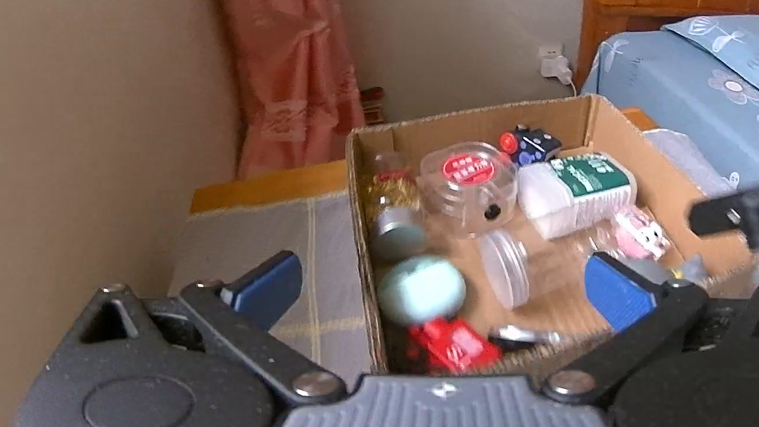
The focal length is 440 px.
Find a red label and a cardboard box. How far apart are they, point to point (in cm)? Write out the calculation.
Red label: at (463, 169), depth ≈ 35.6 cm
Cardboard box: at (587, 122), depth ≈ 44.0 cm
Difference across the image ≈ 14.1 cm
Depth difference = 44.0 − 35.6 = 8.4 cm
Straight-line distance = √(difference across the image² + depth difference²) = √(14.1² + 8.4²) = 16.4 cm
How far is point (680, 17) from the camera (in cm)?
110.3
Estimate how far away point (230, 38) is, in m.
0.81
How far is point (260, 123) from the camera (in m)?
0.82
